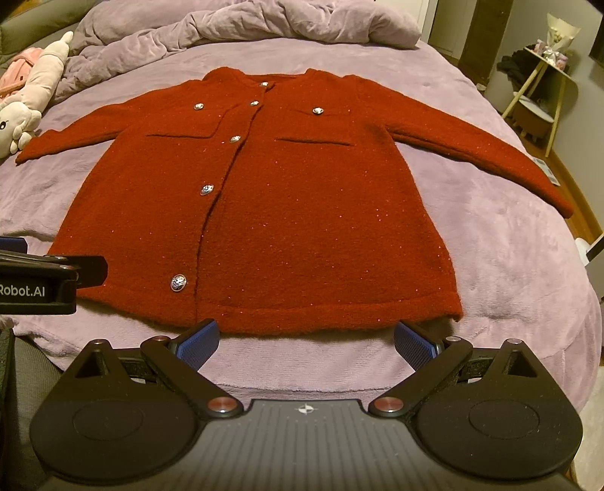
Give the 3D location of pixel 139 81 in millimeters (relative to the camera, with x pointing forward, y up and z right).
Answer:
(588, 506, -483)

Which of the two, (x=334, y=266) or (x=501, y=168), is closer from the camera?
(x=334, y=266)

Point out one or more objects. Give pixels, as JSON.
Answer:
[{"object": "small side stand", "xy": [557, 65]}]

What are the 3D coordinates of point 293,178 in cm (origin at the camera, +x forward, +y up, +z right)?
(32.4, 9.3, -1.6)

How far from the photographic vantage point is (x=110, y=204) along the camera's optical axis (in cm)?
29.0

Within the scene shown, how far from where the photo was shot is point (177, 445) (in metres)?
0.04

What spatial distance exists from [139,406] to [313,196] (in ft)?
0.92

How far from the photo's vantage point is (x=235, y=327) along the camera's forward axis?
0.24 m

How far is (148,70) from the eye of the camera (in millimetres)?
642

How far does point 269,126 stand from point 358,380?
0.36 metres

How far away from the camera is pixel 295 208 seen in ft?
0.98

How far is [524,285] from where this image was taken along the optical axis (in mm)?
264

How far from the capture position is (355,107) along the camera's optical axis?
0.44 meters

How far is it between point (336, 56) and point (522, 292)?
771mm

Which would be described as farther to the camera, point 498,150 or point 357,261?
point 498,150

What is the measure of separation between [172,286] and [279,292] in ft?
0.34

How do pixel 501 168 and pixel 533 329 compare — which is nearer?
pixel 533 329

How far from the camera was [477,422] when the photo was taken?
1.74 inches
